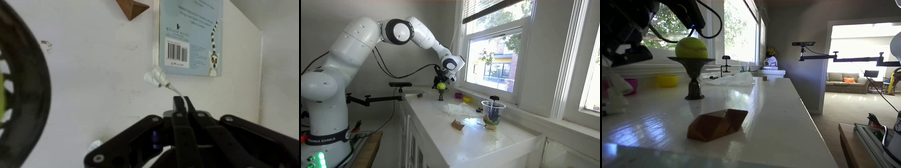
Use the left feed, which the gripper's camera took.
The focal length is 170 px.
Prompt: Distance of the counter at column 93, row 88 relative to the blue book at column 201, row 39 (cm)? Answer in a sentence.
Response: distance from the blue book at column 201, row 39 to the counter at column 93, row 88 is roughly 18.6 centimeters

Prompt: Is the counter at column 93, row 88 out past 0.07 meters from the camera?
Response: Yes

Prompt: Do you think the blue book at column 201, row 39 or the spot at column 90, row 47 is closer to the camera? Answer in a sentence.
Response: Between the blue book at column 201, row 39 and the spot at column 90, row 47, the one that comes first in depth is the spot at column 90, row 47.

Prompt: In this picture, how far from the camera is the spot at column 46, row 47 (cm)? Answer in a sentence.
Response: The distance from the camera to the spot at column 46, row 47 is 14.8 centimeters.

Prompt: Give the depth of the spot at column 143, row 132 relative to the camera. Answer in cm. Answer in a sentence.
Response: The z-distance from the camera to the spot at column 143, row 132 is 10.5 centimeters.

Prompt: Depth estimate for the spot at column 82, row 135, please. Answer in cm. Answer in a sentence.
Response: The camera sees the spot at column 82, row 135 at a depth of 16.9 centimeters.

